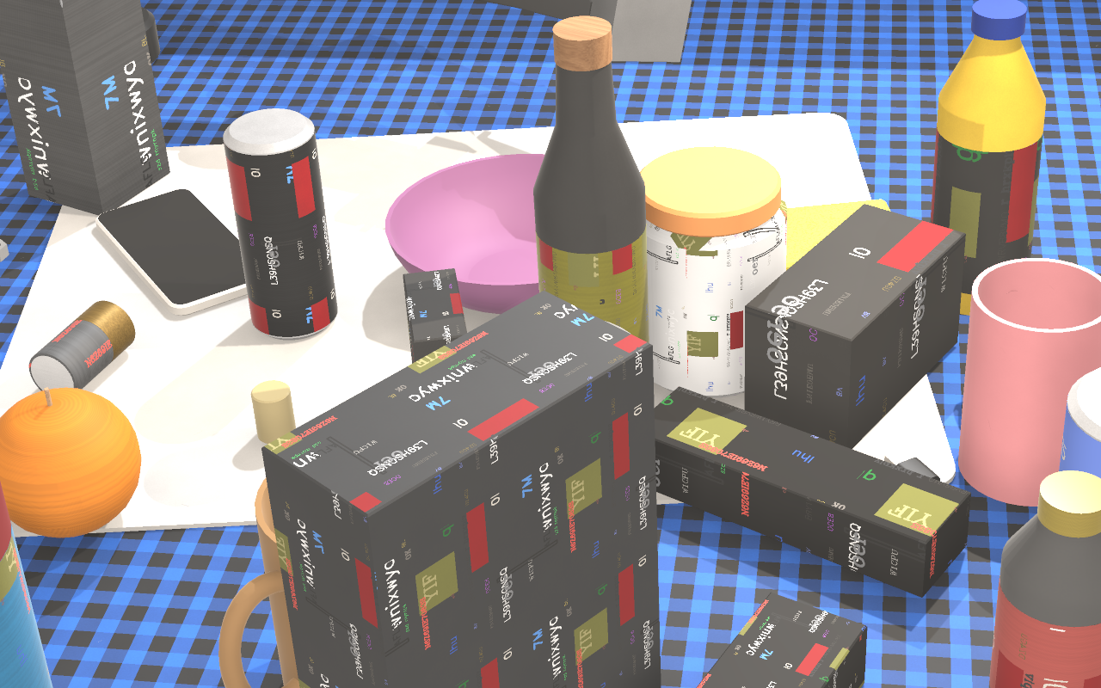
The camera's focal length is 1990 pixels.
Operator: Estimate the distance that separates the can near [281, 223] and the mug near [1024, 371]. Answer in m.
Robot: 0.434
Operator: Can you estimate how far the box near [853, 324] is from the bottle near [591, 188], in m?
Robot: 0.158
Operator: What's the z-distance of the box near [853, 324] from the camera, in m?
Robot: 1.054
Operator: The spot at [311, 650] closer than the bottle near [591, 188]? Answer yes or no.
Robot: Yes.
